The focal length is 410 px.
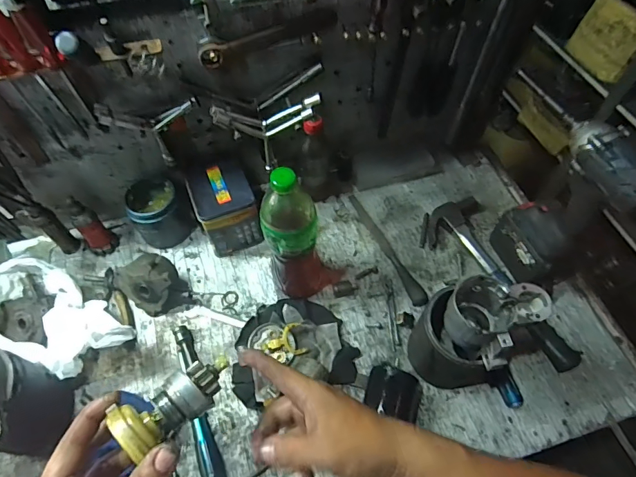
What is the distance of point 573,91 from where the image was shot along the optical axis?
4.892ft

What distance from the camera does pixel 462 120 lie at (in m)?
0.814

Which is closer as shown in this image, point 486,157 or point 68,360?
point 68,360

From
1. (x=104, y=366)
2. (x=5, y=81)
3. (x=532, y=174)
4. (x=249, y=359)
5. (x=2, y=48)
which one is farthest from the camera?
(x=532, y=174)

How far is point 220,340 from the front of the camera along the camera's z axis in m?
0.668

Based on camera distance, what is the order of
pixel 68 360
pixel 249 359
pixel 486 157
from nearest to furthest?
1. pixel 249 359
2. pixel 68 360
3. pixel 486 157

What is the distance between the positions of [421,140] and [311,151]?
23.5 centimetres

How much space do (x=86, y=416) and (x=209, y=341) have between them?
1.108 feet

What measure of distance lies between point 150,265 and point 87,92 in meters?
0.254

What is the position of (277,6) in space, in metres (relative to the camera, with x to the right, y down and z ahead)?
(-0.053, -0.303, 0.541)

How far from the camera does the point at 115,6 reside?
0.484 meters

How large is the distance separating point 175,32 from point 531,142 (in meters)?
1.587

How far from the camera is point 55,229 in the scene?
2.349ft

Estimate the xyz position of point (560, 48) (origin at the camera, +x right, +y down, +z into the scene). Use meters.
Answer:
(0.857, -0.671, 1.465)

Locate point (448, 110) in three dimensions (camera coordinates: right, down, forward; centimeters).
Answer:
(24.4, -24.0, 77.6)

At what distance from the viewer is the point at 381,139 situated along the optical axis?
0.797 meters

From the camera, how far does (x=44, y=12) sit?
0.452 m

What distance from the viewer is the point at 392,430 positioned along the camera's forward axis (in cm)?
36.1

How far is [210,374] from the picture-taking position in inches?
14.57

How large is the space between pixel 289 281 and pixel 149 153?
30.9 cm

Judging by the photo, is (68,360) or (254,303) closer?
(68,360)

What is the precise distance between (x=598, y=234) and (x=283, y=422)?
1555 mm

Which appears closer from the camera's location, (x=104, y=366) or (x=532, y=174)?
(x=104, y=366)
